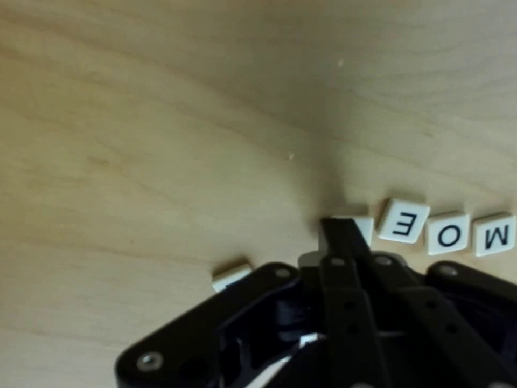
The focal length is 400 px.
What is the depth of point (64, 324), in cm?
18.3
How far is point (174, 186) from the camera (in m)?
0.158
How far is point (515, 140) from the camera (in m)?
0.167
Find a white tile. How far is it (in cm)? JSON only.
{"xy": [494, 229], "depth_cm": 18.2}
